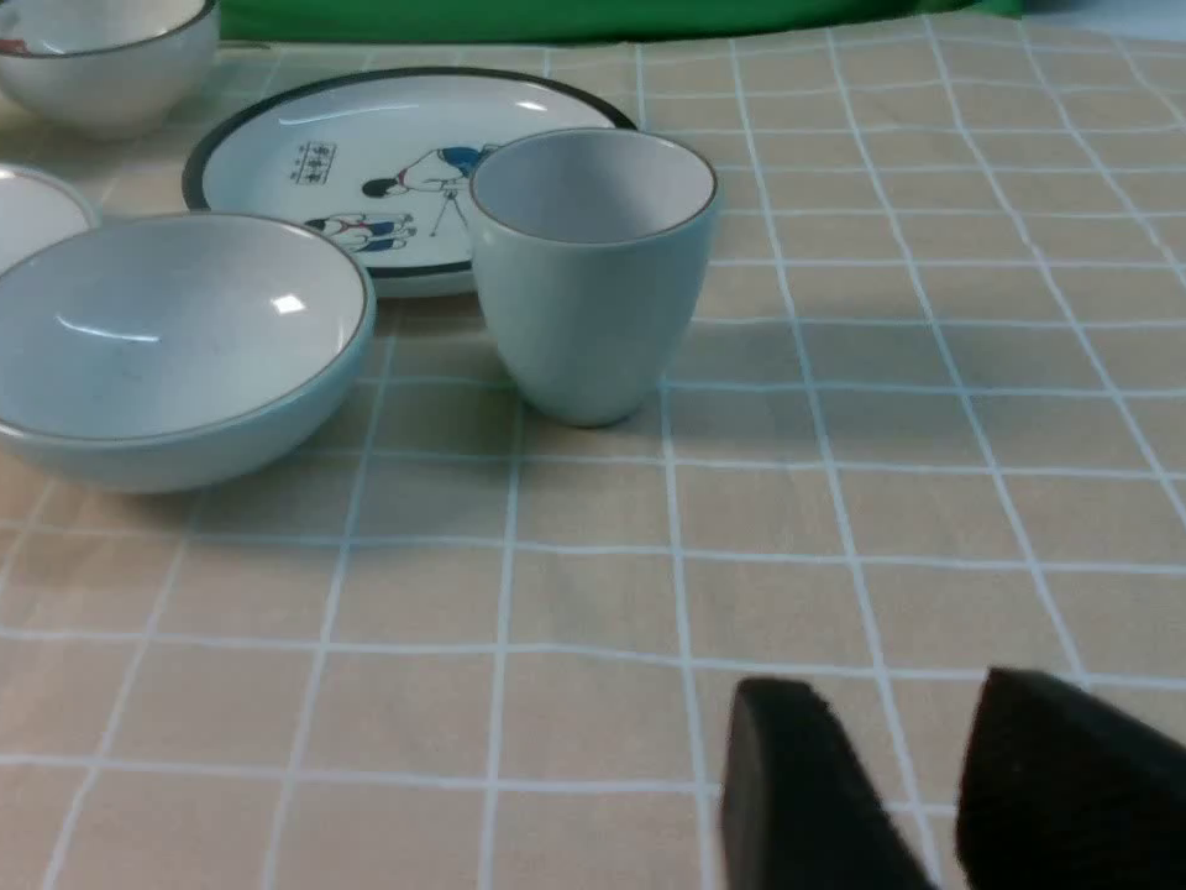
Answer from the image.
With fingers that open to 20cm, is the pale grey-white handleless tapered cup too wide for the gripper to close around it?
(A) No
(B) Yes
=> (A)
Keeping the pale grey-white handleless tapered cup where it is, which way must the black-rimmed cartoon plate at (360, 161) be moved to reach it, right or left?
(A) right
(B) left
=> (A)
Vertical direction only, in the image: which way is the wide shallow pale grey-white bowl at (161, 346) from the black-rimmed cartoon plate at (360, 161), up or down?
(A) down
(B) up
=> (A)
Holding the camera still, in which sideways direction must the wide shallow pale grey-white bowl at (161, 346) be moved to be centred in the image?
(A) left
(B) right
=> (B)
